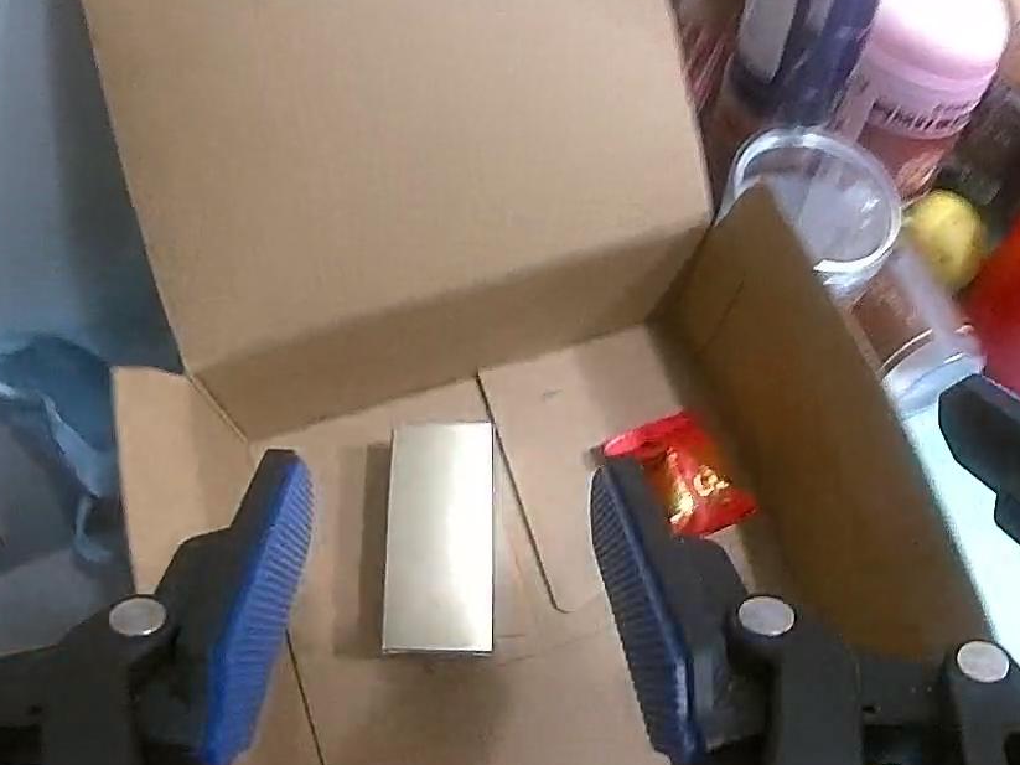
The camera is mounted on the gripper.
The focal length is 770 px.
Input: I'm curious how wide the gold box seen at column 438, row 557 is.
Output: It measures about 44 millimetres.
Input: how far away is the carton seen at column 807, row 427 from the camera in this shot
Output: I'd say 280 millimetres.
